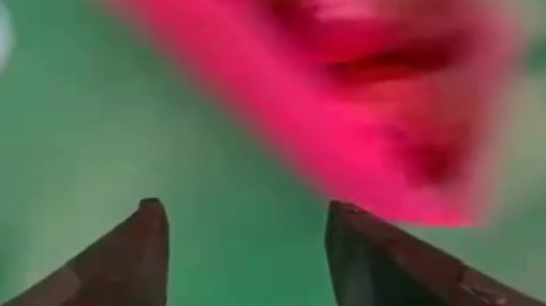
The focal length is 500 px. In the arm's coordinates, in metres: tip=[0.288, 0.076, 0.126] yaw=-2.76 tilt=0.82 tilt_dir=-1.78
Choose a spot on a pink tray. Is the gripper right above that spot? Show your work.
Pink tray: at (218, 31)
Going straight down, the gripper lands at: (72, 257)
Error right in the picture: about 0.054 m
Error up in the picture: about 0.107 m
Picture right, in the arm's axes = (cos(yaw), sin(yaw)) = (cos(-2.76), sin(-2.76)) = (-0.928, -0.372)
Picture up, in the arm's axes = (-sin(yaw), cos(yaw)) = (0.372, -0.928)
Move = error right * picture right + error up * picture up = 0.054 * (-0.928, -0.372) + 0.107 * (0.372, -0.928) = (-0.010, -0.119) m
Target = tip + move = (0.288, 0.076) + (-0.010, -0.119) = (0.278, -0.043) m
Length of the move = sqrt((-0.010)^2 + (-0.119)^2) = 0.119 m
Lined up (within 0.02 m)? 0.119 >= 0.02, so no
